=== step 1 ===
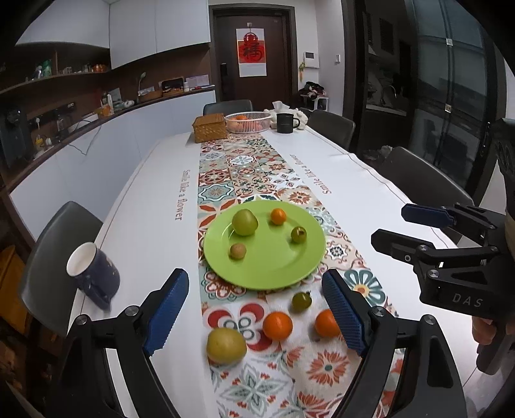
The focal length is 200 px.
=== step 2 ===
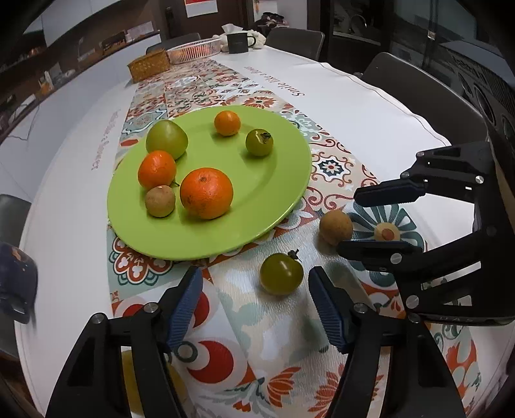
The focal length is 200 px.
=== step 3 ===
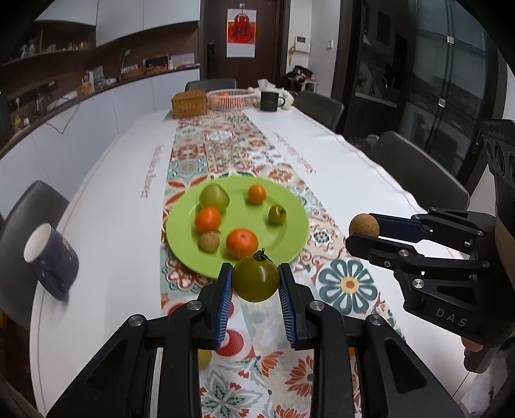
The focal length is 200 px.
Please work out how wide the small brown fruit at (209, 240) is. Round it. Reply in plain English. Approximately 3 centimeters.
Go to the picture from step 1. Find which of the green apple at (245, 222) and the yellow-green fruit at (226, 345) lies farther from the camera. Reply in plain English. The green apple is the more distant one.
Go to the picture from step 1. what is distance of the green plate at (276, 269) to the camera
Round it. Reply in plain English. Roughly 31 centimeters.
